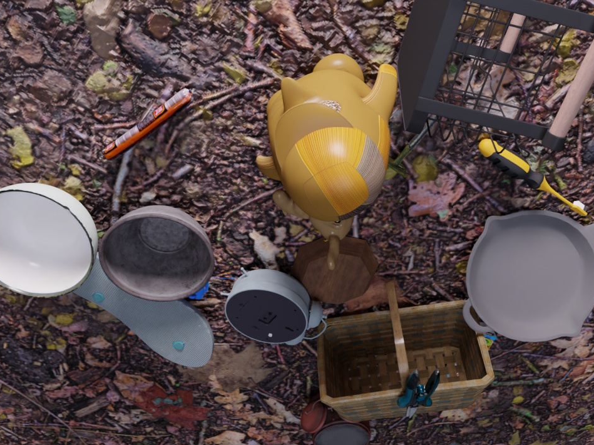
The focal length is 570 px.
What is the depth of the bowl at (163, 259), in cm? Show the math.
Edge pixels: (98, 255), (213, 255)
True span ≈ 15.4 cm
Span in the image = 213 − 98 = 115 px
Depth = focal length × true span ÷ span in the image = 570 × 15.4 ÷ 115 = 76.3 cm
